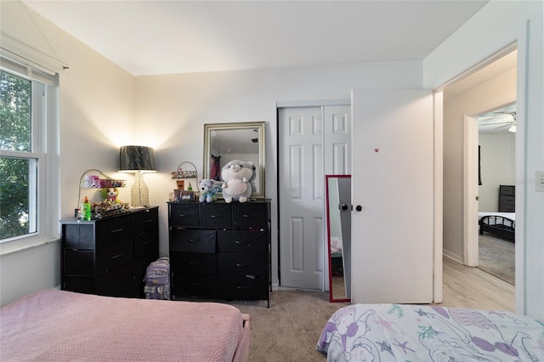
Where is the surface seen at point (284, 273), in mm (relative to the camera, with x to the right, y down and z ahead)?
(138, 1031, 2352)

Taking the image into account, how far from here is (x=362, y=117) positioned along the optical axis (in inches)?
79.4

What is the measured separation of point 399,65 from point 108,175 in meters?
3.22

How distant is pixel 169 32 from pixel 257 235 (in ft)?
6.20

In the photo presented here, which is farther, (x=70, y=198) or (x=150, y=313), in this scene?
(x=70, y=198)

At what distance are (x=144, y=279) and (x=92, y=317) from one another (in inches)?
47.5

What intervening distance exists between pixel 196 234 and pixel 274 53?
1907 mm

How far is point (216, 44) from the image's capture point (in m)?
1.89

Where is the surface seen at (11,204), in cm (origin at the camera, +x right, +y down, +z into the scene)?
(-182, 16, 147)

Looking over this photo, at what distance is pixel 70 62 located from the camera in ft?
5.79

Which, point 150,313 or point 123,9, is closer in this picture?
point 150,313

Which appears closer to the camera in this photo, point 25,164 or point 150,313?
point 150,313

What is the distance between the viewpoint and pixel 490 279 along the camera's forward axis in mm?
2449

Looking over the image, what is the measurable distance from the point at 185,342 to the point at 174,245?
1320 mm

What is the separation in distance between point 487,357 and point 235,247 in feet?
5.50

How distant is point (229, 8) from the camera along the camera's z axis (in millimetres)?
1484

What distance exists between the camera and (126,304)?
1.15 metres

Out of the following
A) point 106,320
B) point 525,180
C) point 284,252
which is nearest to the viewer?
point 106,320

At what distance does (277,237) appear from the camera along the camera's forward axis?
7.68 feet

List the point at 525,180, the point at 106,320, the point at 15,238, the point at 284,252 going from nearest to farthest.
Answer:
1. the point at 106,320
2. the point at 525,180
3. the point at 15,238
4. the point at 284,252

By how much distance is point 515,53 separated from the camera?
203cm

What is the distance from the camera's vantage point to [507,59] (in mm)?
2125

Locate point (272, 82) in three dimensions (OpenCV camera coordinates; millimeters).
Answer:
(5, -1094, 2324)
